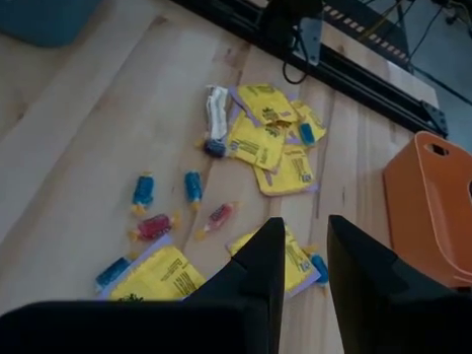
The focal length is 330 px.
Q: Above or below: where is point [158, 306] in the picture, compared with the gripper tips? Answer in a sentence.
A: In the picture, point [158, 306] is below the gripper tips.
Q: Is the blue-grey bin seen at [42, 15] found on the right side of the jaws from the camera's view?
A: No
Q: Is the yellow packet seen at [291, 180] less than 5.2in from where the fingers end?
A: No
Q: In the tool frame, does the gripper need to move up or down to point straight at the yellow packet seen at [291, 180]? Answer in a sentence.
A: For pointing at the yellow packet seen at [291, 180], the required vertical shift in the gripper's own frame is down.
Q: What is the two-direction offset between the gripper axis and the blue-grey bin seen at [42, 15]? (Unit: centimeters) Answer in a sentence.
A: To line the gripper up with the blue-grey bin seen at [42, 15] in its own frame, it should move 22.8cm to the left and 8.7cm up.
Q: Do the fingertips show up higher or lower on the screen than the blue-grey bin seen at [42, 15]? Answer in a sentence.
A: In the picture, the fingertips appear lower than the blue-grey bin seen at [42, 15].
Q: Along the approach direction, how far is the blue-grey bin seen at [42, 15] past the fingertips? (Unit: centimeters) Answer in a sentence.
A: For the fingertips to be even with the blue-grey bin seen at [42, 15], the arm must advance 25.2cm.
